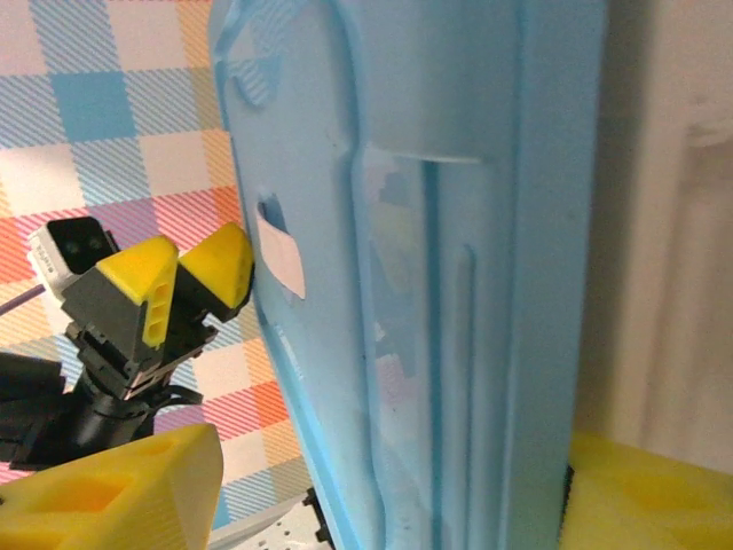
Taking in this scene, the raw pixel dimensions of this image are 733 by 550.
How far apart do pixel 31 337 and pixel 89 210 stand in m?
0.201

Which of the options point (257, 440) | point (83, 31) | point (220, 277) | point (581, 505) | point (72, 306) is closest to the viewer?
point (581, 505)

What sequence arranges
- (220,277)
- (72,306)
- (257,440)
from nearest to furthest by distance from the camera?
(72,306), (220,277), (257,440)

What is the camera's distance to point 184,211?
689 mm

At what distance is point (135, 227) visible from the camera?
2.176 ft

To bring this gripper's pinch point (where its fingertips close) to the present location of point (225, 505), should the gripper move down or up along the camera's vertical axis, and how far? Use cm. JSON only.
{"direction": "down", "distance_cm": 37.6}

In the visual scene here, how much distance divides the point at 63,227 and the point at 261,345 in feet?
1.652

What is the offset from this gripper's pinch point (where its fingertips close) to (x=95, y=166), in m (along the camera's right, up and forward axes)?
(-0.375, 0.189, 0.535)

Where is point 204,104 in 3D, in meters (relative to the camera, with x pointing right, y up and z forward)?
(-0.235, 0.257, 0.670)

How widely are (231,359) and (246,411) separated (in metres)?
0.105

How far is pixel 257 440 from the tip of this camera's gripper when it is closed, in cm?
79.2

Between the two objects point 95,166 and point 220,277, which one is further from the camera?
point 95,166

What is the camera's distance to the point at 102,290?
0.809 ft

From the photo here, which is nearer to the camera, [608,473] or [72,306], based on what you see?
[608,473]

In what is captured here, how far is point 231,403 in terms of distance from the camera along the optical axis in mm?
781

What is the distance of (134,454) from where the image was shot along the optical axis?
0.076 metres

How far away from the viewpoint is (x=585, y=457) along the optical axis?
0.073 m

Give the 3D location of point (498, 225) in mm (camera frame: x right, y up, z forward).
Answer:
(17, 6, 54)

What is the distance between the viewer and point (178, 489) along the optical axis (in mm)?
74

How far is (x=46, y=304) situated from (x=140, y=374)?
19.29 inches

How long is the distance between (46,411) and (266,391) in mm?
511

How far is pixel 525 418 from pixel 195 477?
0.058 meters

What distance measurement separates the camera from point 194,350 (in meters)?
0.316

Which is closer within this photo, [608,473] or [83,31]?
[608,473]

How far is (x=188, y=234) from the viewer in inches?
27.42

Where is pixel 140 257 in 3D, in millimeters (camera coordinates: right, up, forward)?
(-123, 11, 249)

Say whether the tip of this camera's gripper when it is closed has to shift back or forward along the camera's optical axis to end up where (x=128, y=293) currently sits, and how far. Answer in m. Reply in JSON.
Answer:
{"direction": "forward", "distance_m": 0.149}
